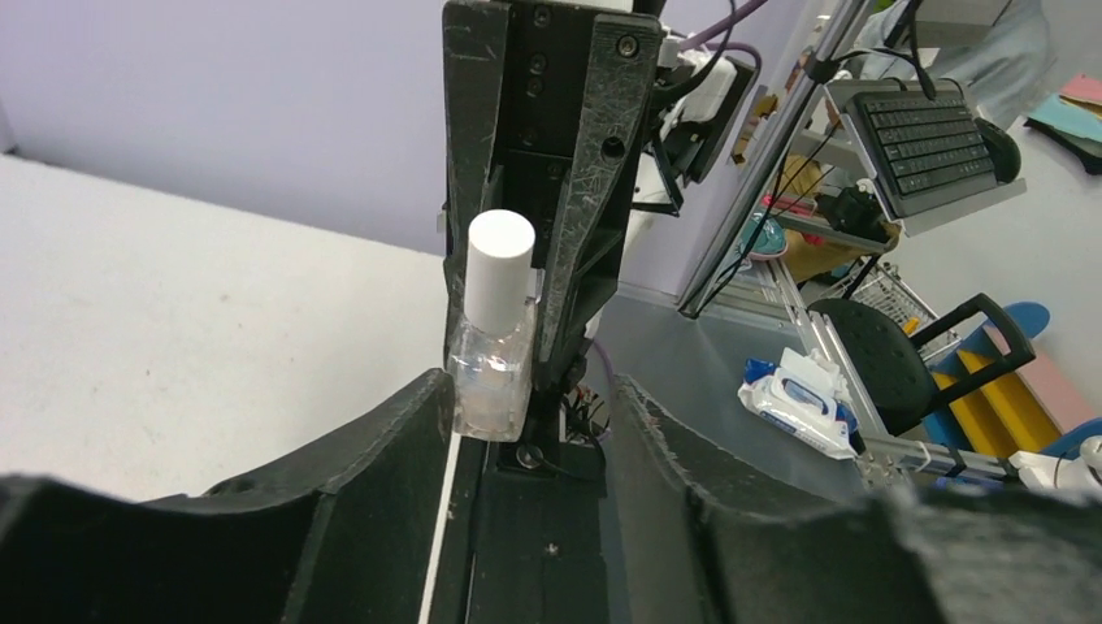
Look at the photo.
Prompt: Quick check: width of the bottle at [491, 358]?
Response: 2.0 centimeters

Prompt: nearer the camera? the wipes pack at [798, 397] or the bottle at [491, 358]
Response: the bottle

